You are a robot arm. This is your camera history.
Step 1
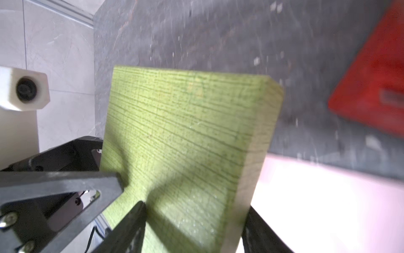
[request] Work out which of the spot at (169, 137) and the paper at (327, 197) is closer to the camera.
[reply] the spot at (169, 137)
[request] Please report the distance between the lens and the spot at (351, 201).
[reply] 12.3 cm
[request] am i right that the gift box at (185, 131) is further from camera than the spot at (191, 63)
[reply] no
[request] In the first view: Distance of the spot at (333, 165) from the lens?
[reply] 12.9 cm
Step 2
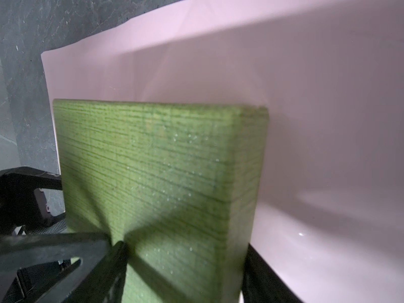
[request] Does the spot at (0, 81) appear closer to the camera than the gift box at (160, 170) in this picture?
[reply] no
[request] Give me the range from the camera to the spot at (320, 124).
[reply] 10.4 cm
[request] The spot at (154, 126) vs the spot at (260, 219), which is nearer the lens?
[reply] the spot at (154, 126)
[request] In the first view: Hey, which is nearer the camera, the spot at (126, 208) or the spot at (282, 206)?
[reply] the spot at (126, 208)
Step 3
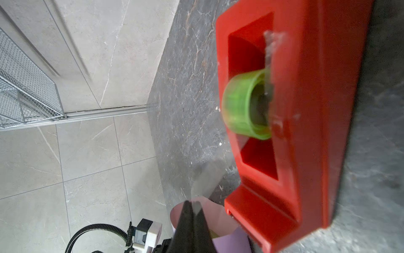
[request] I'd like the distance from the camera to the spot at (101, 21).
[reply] 30.6 cm
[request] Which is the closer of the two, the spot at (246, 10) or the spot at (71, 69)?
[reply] the spot at (246, 10)
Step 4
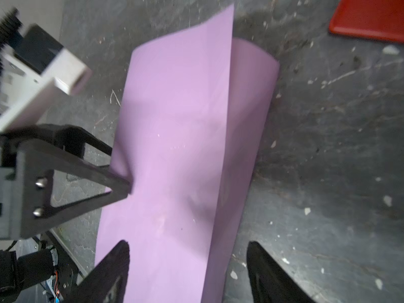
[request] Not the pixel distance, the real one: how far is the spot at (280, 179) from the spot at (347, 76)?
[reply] 9.7 cm
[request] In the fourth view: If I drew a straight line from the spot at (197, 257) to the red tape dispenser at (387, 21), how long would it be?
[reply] 20.4 cm
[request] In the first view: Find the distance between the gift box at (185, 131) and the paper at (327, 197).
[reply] 15.4 cm
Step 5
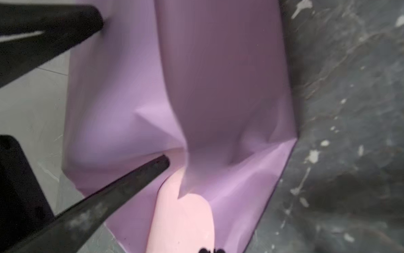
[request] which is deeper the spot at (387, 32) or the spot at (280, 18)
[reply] the spot at (280, 18)
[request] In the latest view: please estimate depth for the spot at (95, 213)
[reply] 9.7 cm
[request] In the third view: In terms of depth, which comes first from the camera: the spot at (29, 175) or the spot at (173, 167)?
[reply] the spot at (173, 167)
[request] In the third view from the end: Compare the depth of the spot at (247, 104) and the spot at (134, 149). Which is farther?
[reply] the spot at (134, 149)
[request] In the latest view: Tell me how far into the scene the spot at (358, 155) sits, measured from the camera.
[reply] 8.9 cm
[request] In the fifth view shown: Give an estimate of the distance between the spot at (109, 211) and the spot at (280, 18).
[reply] 11.9 cm
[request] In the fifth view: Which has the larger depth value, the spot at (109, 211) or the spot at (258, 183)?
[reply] the spot at (258, 183)
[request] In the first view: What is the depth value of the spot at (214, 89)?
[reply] 6.6 cm
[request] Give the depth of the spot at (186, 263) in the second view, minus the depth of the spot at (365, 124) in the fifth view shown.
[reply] -2.1 cm
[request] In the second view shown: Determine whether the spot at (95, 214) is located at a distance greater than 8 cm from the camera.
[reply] yes
